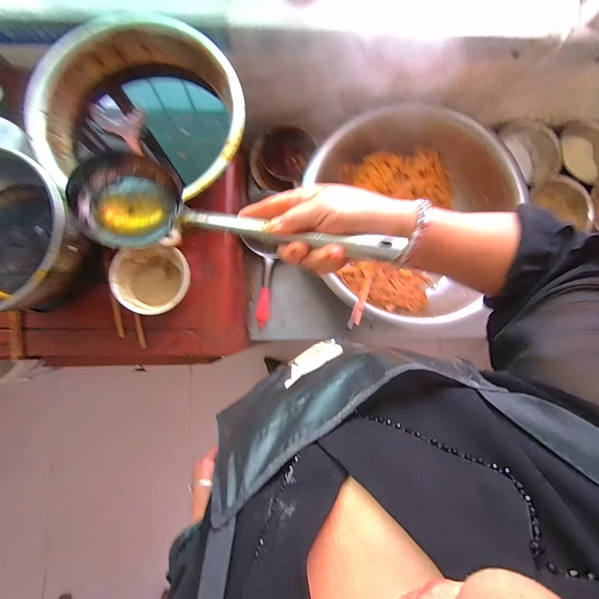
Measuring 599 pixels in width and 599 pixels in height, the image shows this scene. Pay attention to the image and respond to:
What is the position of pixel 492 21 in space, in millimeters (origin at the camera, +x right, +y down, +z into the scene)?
(437, -628, 666)

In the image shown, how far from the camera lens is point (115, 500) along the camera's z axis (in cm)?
152.9

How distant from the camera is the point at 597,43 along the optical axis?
1.935 ft

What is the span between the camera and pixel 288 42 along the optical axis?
457mm

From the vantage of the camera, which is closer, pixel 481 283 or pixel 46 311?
pixel 481 283

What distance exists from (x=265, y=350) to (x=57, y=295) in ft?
3.108

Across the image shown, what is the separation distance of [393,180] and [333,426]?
2.386 ft

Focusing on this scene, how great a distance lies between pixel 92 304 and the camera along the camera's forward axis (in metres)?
0.565

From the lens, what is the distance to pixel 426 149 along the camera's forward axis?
2.678ft

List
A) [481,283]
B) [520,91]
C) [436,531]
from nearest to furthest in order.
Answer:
[436,531]
[481,283]
[520,91]

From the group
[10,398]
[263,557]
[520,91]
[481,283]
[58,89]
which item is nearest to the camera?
[263,557]

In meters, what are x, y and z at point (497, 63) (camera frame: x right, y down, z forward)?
(0.434, -0.516, 0.645)

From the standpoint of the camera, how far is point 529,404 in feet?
0.645

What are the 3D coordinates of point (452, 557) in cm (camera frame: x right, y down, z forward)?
(7.5, 12.5, 14.4)

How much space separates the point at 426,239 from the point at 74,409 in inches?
69.11

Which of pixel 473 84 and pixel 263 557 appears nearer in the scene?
pixel 263 557

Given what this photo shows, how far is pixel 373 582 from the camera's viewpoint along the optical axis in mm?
152

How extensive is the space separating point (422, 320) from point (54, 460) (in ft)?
5.891

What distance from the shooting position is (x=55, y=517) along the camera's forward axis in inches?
54.89

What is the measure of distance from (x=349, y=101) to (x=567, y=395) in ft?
1.899

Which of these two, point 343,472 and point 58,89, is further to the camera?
point 58,89

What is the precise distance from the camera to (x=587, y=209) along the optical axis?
0.808m

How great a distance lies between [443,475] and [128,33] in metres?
0.790
